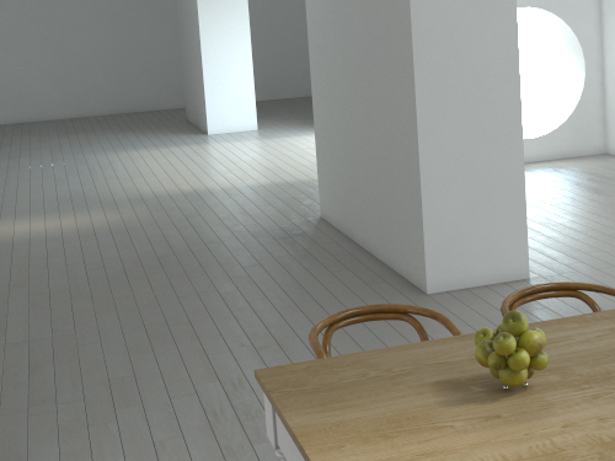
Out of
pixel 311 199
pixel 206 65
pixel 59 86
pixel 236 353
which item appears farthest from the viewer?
pixel 59 86

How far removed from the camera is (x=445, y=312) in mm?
6431

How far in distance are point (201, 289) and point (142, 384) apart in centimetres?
173

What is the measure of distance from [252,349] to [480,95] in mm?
2091

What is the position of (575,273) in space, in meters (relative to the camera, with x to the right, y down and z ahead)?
(1.73, 0.28, 7.01)

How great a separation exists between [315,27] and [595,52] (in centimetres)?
383

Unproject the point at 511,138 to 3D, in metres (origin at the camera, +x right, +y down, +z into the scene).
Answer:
(1.28, -0.58, 6.77)

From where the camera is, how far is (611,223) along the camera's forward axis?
8284 mm

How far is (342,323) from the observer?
162 inches

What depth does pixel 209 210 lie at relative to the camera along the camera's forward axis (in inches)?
393

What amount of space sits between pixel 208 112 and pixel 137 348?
30.5ft

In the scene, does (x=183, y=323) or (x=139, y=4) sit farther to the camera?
(x=139, y=4)

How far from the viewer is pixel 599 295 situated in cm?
650

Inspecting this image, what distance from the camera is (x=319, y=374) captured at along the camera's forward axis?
329 cm

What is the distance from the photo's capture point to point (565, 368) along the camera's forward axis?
315 cm

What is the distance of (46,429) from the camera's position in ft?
17.2

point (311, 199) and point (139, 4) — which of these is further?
point (139, 4)

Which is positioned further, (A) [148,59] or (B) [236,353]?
(A) [148,59]

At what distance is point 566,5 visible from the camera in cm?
1098

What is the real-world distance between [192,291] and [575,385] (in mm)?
4571

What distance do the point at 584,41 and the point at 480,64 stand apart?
493 cm

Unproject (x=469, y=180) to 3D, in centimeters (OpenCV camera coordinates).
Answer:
(101, -31, 676)

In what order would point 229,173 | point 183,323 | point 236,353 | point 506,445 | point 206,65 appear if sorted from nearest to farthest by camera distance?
point 506,445 < point 236,353 < point 183,323 < point 229,173 < point 206,65
